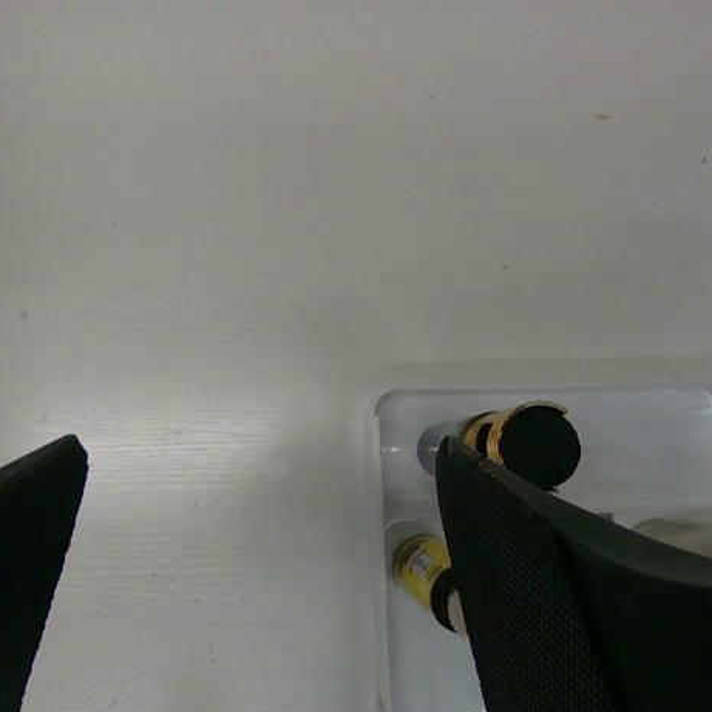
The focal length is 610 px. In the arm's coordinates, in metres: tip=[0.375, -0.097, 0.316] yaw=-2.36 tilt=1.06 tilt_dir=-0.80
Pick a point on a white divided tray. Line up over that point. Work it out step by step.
White divided tray: at (674, 451)
Spot straight below the gripper: (266, 472)
Gap right in the picture: about 0.301 m
Gap up in the picture: about 0.017 m
Picture right, in the arm's axes = (cos(yaw), sin(yaw)) = (cos(-2.36), sin(-2.36)) = (-0.710, -0.704)
Picture up, in the arm's axes = (-sin(yaw), cos(yaw)) = (0.704, -0.710)
Move = gap right * picture right + gap up * picture up = 0.301 * (-0.710, -0.704) + 0.017 * (0.704, -0.710) = (-0.202, -0.224) m
Target = tip + move = (0.375, -0.097) + (-0.202, -0.224) = (0.173, -0.321) m
Length of the move = sqrt((-0.202)^2 + (-0.224)^2) = 0.302 m
Lined up already (within 0.02 m)? 0.302 >= 0.02, so no
